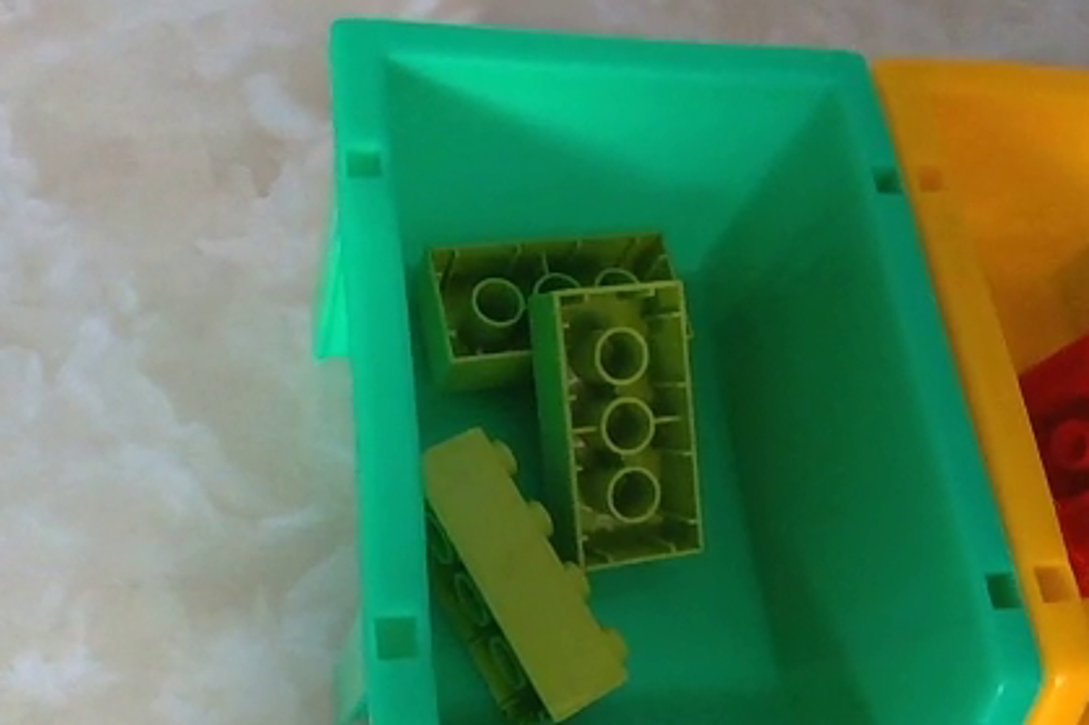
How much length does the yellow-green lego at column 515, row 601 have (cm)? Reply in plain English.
Roughly 6.4 centimetres at its longest.
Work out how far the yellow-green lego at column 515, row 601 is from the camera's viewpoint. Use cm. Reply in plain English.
Its depth is about 21.5 centimetres.
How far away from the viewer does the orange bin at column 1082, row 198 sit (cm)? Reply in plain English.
27.7 centimetres, roughly.
